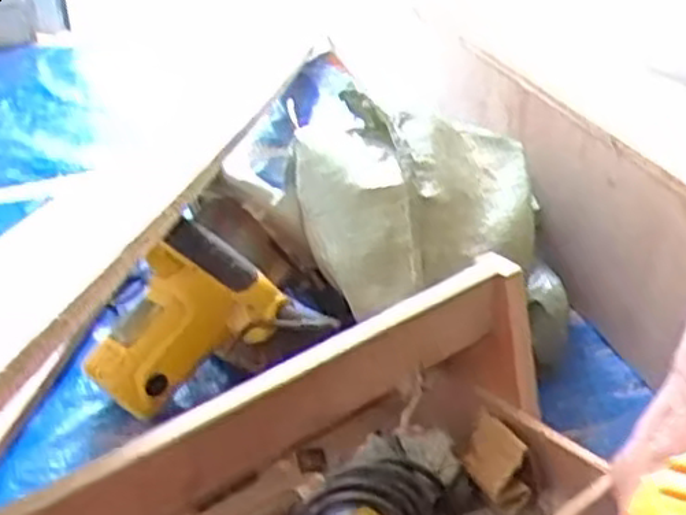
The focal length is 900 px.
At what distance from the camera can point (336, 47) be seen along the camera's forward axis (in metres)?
1.678

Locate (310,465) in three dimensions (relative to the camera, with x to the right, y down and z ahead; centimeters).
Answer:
(-2.7, 17.3, 75.3)

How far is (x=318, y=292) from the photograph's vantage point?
33.76 inches

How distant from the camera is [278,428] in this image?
0.574m

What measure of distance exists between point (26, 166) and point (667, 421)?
1.207 metres

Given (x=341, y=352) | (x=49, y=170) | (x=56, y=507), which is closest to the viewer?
(x=56, y=507)

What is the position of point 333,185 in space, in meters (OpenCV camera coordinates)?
(-0.008, -0.061, 0.767)

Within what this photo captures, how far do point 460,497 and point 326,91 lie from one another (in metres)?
1.011

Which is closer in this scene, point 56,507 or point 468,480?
point 56,507

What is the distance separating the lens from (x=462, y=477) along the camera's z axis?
27.45 inches

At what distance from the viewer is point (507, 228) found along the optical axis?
765mm

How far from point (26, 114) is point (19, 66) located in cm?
27.6

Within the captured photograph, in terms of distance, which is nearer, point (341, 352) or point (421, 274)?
point (341, 352)

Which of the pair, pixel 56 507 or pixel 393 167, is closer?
pixel 56 507

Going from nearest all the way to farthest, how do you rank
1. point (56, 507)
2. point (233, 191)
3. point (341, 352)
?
1. point (56, 507)
2. point (341, 352)
3. point (233, 191)

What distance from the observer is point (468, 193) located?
2.527ft

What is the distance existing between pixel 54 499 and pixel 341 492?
0.733ft

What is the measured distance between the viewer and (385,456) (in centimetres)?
65.9

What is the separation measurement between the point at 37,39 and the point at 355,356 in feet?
5.154

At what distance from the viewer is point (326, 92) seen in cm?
158.7

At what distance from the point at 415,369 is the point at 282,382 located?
0.123 metres

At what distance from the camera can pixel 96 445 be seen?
82.1 centimetres

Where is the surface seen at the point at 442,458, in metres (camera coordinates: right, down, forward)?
(0.078, 0.157, 0.700)
